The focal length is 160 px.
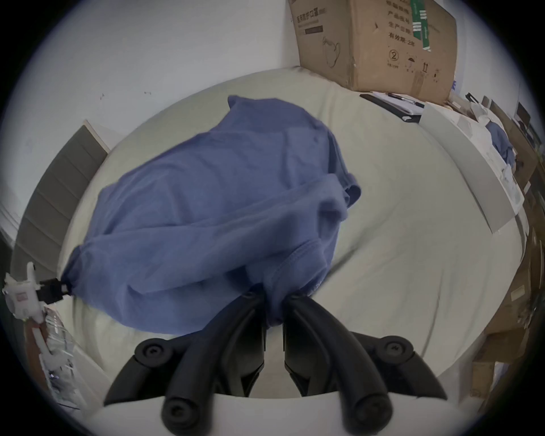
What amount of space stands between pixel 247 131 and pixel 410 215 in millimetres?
258

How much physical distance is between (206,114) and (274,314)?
50.1 cm

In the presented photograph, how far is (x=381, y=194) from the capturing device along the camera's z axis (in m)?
0.158

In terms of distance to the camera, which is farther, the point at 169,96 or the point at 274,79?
the point at 169,96

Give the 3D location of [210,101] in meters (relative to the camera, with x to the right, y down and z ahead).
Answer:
(-0.223, -0.424, 0.457)

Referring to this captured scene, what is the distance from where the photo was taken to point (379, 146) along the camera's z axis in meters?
0.196

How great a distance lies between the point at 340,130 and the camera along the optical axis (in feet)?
0.740

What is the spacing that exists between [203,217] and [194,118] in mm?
387

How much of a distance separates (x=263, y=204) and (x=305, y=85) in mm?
467

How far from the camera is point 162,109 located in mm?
720

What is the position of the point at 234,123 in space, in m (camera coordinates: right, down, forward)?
(-0.065, -0.164, 0.245)

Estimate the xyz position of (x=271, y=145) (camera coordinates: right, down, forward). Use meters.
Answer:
(-0.001, -0.105, 0.218)

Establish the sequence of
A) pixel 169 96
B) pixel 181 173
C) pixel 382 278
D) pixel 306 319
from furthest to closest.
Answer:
1. pixel 169 96
2. pixel 181 173
3. pixel 382 278
4. pixel 306 319

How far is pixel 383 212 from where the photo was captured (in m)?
0.147

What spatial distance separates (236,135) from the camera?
23.7cm

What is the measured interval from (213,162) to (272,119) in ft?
0.393

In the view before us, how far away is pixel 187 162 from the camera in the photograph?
24.0 centimetres

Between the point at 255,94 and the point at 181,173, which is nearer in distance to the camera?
the point at 181,173

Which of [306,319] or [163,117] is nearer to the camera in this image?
[306,319]

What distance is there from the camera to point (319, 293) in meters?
0.125

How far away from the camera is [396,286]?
0.362 ft

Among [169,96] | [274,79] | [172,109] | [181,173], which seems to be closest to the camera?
[181,173]

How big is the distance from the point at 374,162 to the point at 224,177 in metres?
0.204
